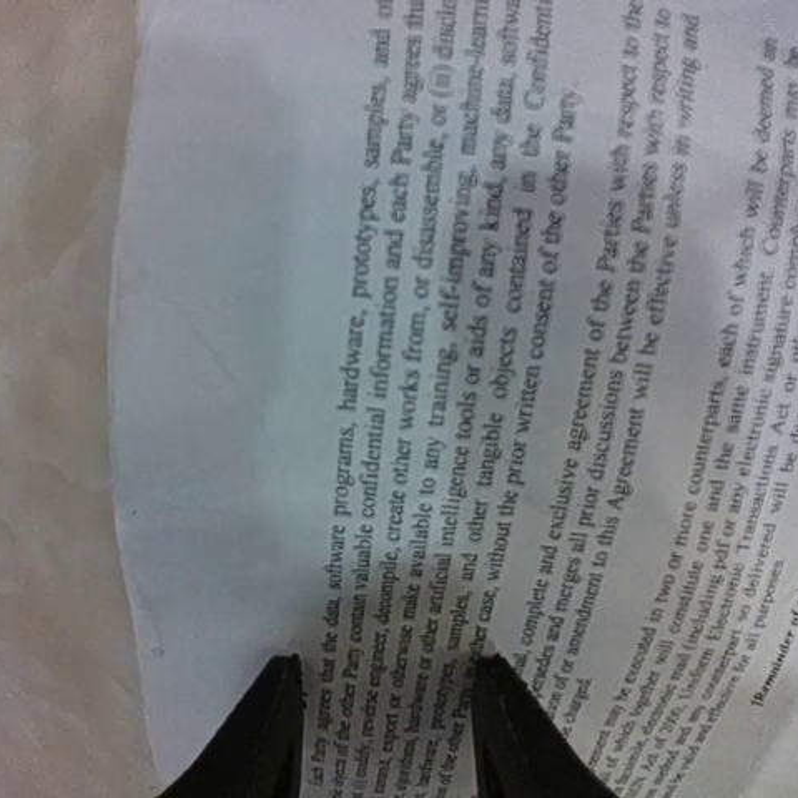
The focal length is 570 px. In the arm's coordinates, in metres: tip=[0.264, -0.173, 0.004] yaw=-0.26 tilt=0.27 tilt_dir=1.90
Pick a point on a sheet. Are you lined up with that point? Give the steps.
Sheet: at (517, 331)
Where the gripper would land: (388, 683)
Gap right in the picture ≈ 0.017 m
Gap up in the picture ≈ 0.063 m
Picture right, in the arm's axes = (cos(yaw), sin(yaw)) = (cos(-0.26), sin(-0.26)) = (0.966, -0.257)
Picture up, in the arm's axes = (-sin(yaw), cos(yaw)) = (0.257, 0.966)
Move = gap right * picture right + gap up * picture up = 0.017 * (0.966, -0.257) + 0.063 * (0.257, 0.966) = (0.033, 0.056) m
Goal = tip + move = (0.264, -0.173) + (0.033, 0.056) = (0.297, -0.117) m
Distance to move = sqrt(0.033^2 + 0.056^2) = 0.065 m
Lined up (within 0.02 m)? 0.065 >= 0.02, so no
